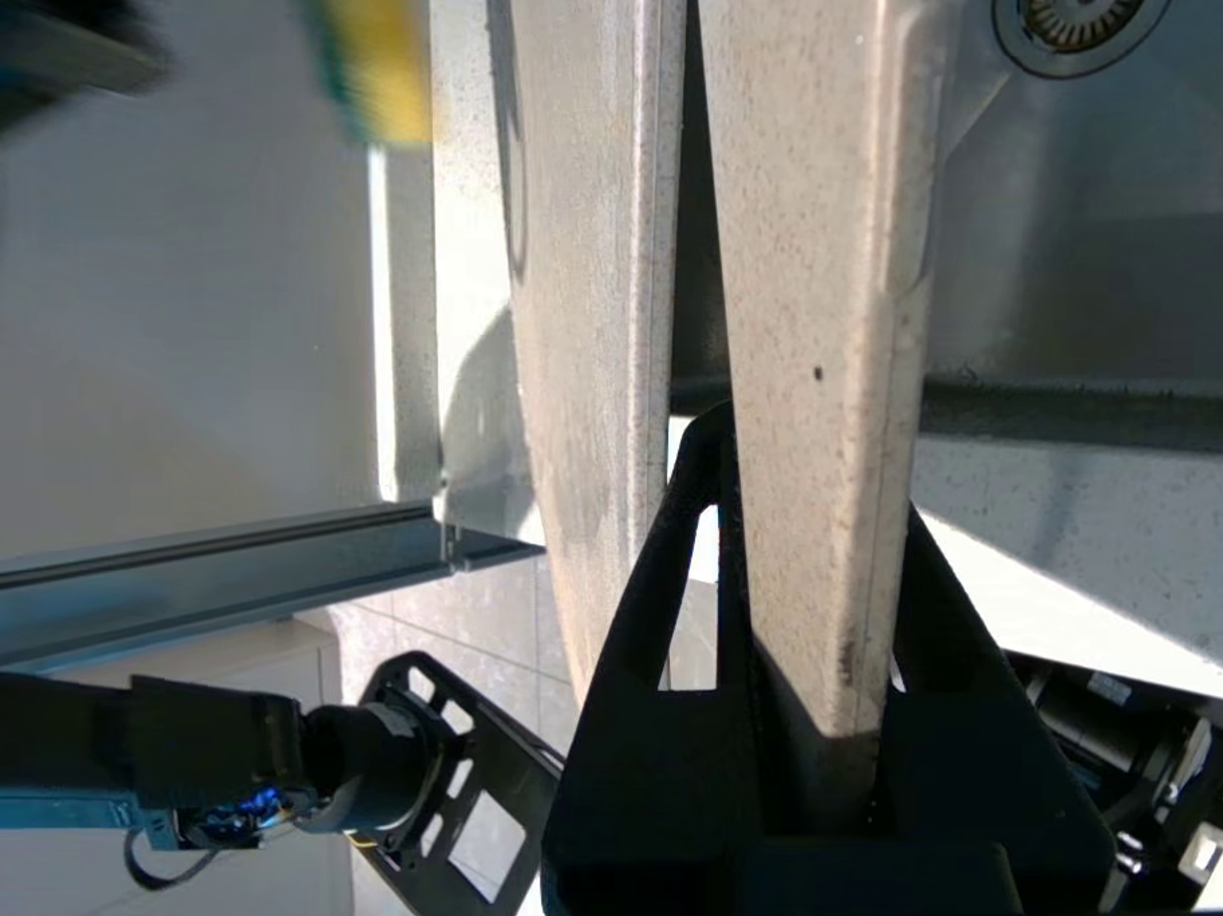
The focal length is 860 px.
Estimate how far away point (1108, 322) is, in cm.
53.4
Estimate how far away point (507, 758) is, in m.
0.62
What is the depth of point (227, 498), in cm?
62.3
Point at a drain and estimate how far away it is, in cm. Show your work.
Location: (1074, 15)
Endpoints: (995, 24), (1154, 24)
Size in pixels = 1154 - 995 = 159 px
True size ~ 9.9 cm
Depth = focal length * true size / size in pixels = 860 * 9.9 / 159 = 53.5 cm
